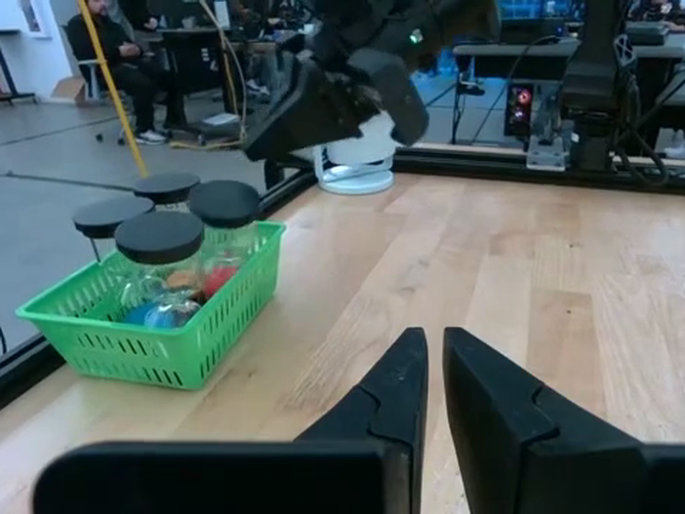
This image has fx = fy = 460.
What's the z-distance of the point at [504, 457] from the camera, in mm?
It's about 63 mm away.

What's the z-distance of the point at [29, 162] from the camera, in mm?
It's about 3842 mm away.

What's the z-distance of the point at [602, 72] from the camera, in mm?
It's about 528 mm away.

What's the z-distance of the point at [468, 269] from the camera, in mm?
It's about 413 mm away.

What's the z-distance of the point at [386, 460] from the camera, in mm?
It's about 35 mm away.

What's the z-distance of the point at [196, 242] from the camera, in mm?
It's about 264 mm away.

